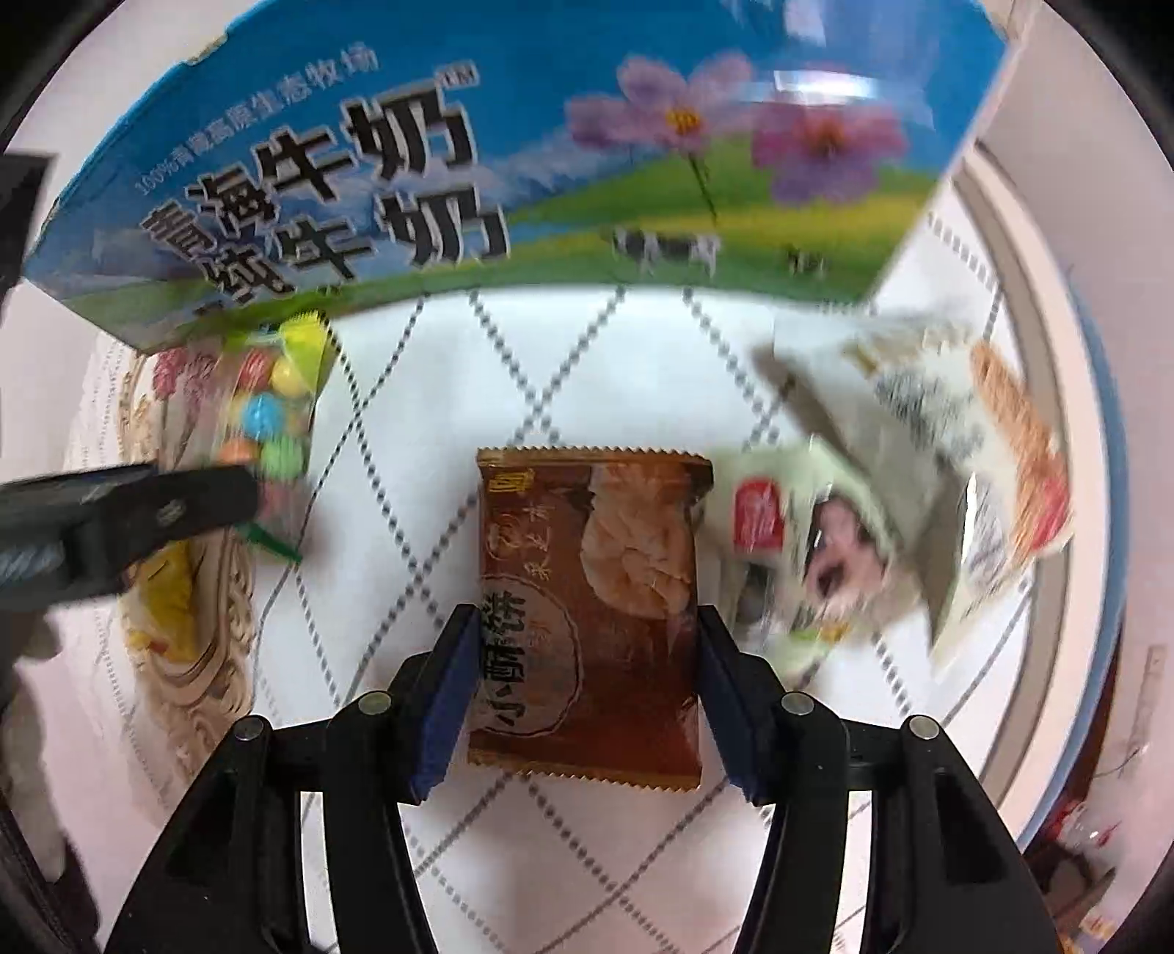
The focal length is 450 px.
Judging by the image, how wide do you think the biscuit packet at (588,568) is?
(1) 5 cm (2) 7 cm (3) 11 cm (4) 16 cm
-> 1
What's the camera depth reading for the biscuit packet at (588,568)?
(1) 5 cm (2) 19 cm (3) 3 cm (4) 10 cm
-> 4
